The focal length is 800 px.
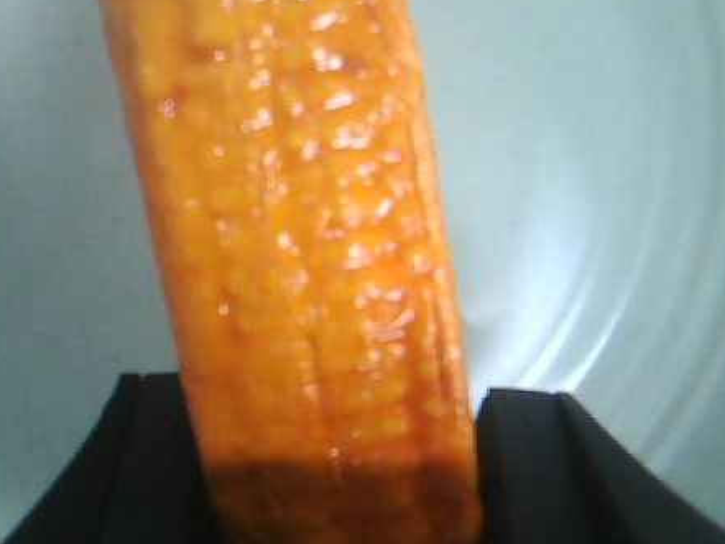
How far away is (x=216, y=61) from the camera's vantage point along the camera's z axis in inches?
3.27

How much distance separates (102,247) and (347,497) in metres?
0.068

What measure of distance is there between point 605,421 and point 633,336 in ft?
0.055

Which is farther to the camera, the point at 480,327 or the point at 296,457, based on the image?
the point at 480,327

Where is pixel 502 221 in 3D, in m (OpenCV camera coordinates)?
(0.025, -0.009, 0.145)

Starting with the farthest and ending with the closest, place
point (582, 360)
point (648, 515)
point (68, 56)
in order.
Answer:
point (582, 360), point (68, 56), point (648, 515)

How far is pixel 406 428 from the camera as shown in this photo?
0.091 metres

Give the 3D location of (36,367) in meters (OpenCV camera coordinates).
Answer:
(-0.055, 0.016, 0.137)

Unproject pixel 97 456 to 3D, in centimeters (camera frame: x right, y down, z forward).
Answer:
(-3.1, 2.1, 9.4)

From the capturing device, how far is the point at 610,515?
0.086m

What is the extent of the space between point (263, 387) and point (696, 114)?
98 mm

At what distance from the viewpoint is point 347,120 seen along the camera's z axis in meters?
0.086

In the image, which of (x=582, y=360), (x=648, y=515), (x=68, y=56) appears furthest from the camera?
(x=582, y=360)

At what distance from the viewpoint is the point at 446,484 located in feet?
0.307

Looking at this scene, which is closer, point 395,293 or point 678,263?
point 395,293

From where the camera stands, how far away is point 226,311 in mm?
87

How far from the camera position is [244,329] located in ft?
0.286

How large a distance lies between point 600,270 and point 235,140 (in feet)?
0.286

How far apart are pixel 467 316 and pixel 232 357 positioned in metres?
0.068

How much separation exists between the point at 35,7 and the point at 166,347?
59mm

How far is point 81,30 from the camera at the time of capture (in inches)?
5.08

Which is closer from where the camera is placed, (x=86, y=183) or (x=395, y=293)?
(x=395, y=293)

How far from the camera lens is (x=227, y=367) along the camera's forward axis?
0.088 meters
